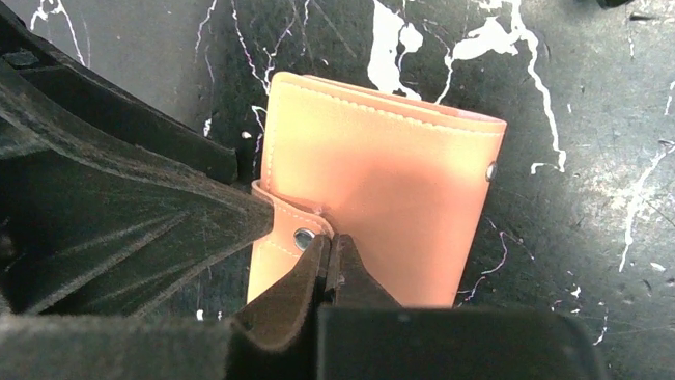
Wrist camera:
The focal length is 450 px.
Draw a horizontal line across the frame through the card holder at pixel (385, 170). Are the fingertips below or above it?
In the frame, the fingertips are below the card holder at pixel (385, 170).
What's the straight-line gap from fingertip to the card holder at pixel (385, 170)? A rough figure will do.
3 cm, roughly.
